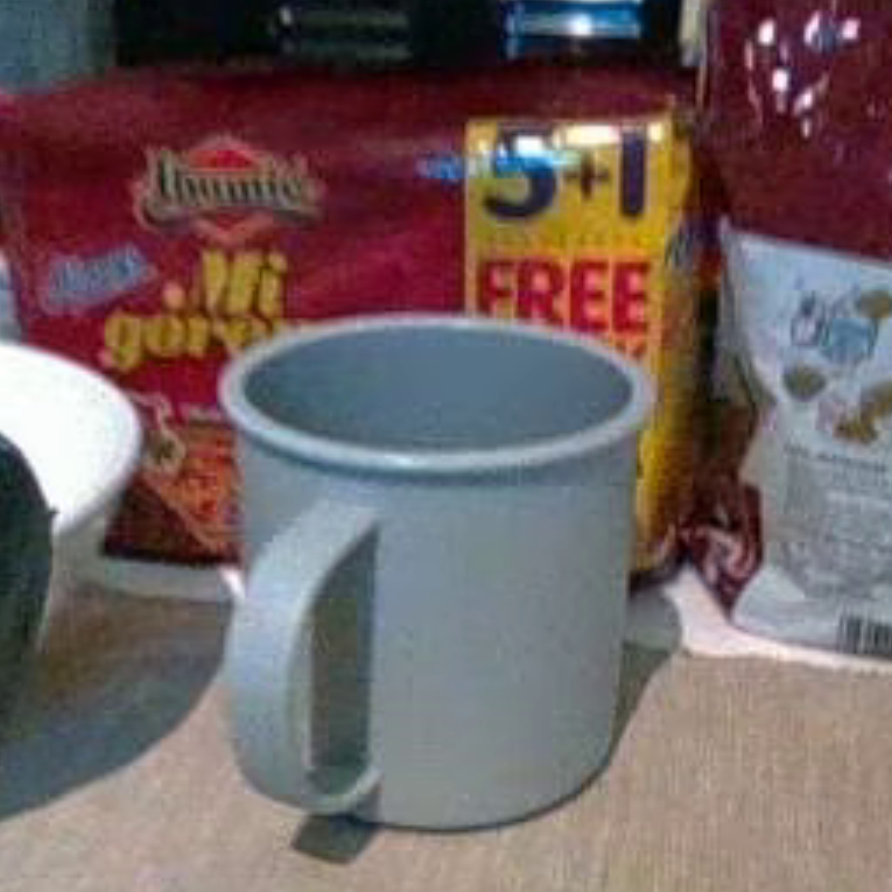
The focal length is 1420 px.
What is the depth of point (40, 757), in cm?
28.7
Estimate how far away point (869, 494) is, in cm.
30.4
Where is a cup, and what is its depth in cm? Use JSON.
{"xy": [435, 463], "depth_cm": 23.6}
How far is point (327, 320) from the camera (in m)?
0.341
